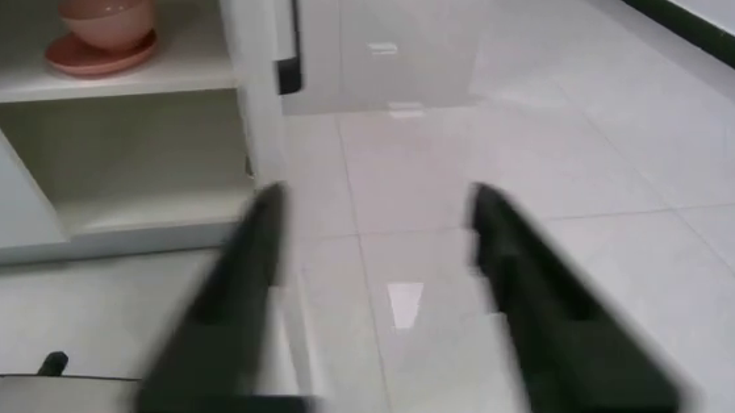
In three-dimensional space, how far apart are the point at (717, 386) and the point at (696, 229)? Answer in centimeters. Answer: 39.3 cm
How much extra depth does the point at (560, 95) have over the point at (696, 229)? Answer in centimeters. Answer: 36.6 cm
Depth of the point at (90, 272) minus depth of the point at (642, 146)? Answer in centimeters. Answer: -33.6 cm
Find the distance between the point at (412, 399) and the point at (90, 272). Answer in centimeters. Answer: 70.3 cm
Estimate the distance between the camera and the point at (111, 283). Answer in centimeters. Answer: 86.6 cm
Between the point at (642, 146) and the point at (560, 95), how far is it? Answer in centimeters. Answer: 29.0 cm
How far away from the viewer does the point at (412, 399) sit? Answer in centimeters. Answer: 72.6 cm
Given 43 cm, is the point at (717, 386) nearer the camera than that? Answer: no
